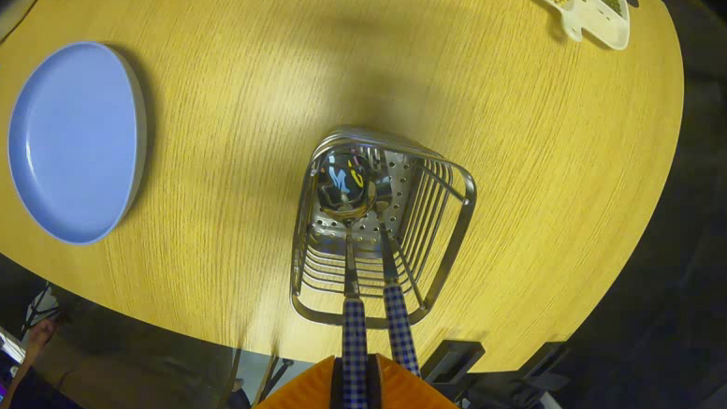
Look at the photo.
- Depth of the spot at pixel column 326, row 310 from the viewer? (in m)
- Maybe 0.281 m.
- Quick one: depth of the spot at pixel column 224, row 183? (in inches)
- 8.9 in from the camera.
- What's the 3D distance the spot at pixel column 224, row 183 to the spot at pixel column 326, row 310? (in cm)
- About 16.6 cm, straight-line.
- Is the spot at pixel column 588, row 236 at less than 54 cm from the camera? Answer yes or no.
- yes
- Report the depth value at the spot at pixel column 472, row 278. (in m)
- The spot at pixel column 472, row 278 sits about 0.279 m away.
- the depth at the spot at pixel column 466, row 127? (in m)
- 0.222 m.
